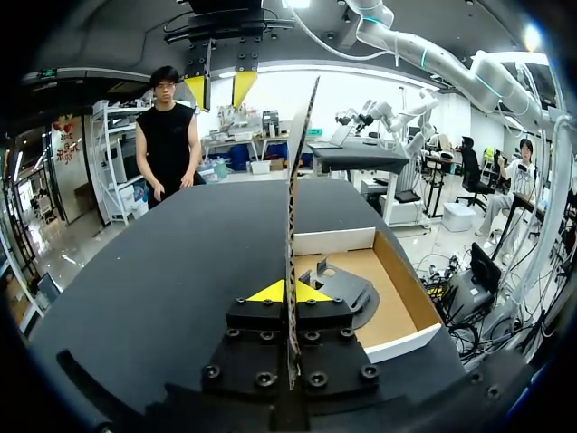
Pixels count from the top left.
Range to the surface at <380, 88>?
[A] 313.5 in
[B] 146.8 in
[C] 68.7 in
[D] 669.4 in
[B]
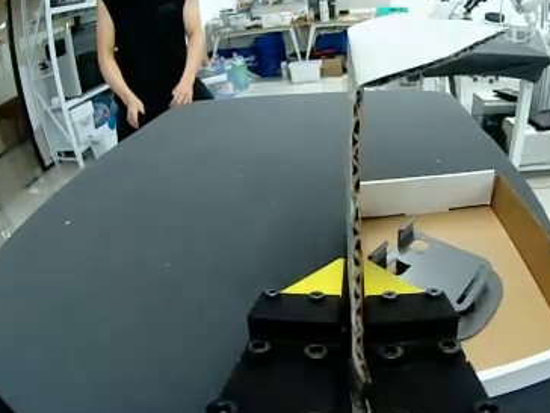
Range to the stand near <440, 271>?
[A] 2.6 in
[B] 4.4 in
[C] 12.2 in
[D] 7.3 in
[D]
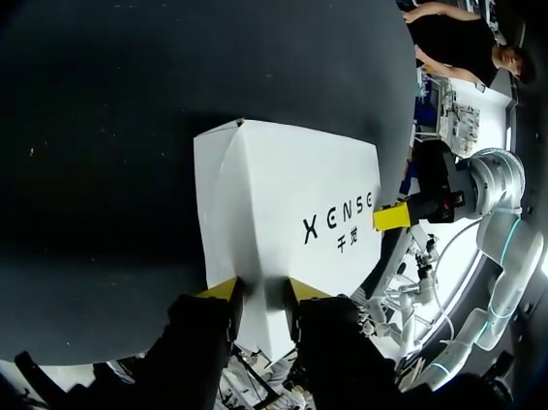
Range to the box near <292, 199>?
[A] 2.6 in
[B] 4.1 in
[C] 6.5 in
[B]
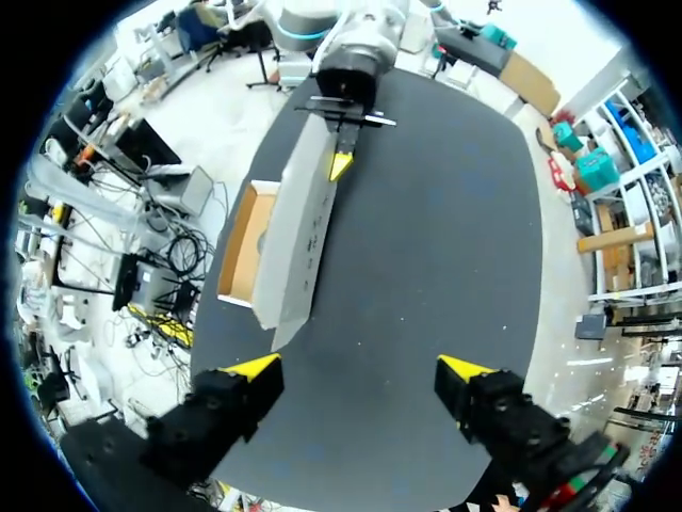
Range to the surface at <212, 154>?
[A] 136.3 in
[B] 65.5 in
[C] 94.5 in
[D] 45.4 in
[D]
